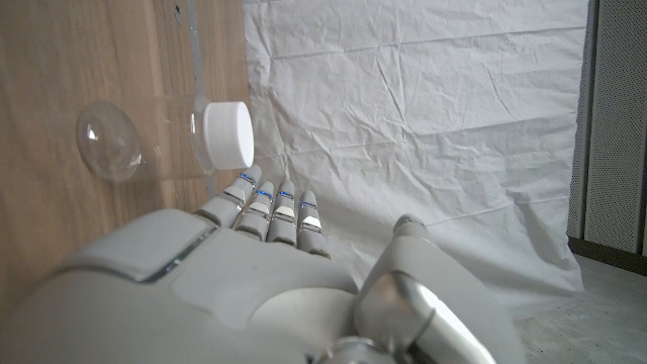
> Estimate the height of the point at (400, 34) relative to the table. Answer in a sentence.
Its height is 351 mm.
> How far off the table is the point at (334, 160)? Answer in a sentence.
It's 186 mm up.
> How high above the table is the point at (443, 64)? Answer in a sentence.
It's 454 mm up.
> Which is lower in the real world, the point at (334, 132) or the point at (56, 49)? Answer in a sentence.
The point at (56, 49) is lower.
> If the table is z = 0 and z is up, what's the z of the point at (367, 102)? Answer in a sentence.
Its height is 269 mm.
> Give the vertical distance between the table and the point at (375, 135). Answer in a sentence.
Its height is 285 mm.
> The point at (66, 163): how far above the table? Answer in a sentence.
Its height is 0 mm.
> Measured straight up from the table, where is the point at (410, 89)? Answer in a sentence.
Its height is 373 mm.
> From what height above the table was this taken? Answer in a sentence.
It's 112 mm up.
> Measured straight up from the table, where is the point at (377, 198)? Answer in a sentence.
It's 287 mm up.
